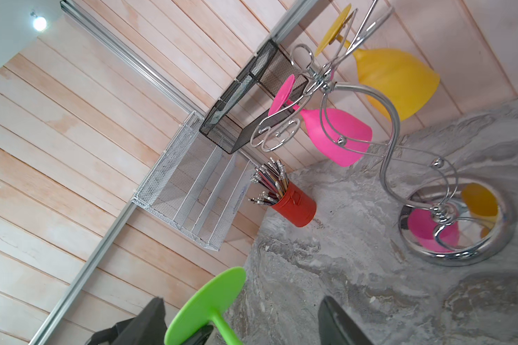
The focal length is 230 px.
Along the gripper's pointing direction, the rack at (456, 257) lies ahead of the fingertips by 18.8 centimetres.
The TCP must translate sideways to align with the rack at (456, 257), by 32.0 centimetres to the right.
